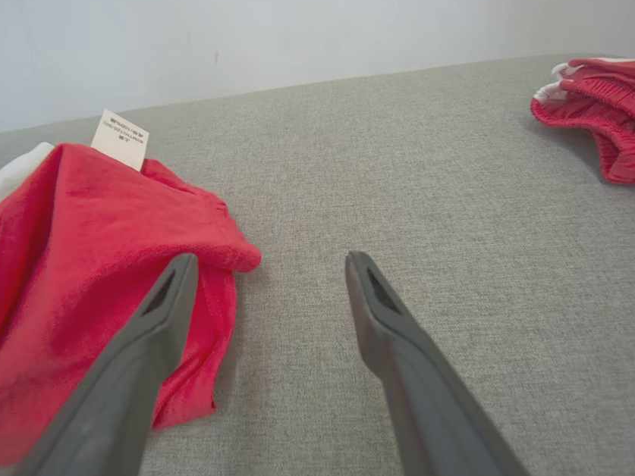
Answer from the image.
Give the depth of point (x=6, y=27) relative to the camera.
~52.6 cm

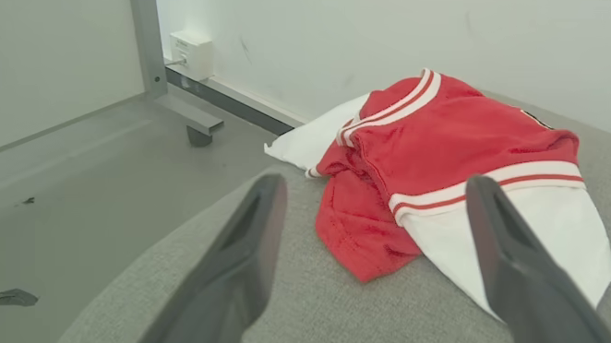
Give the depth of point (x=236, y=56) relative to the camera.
~98.9 cm

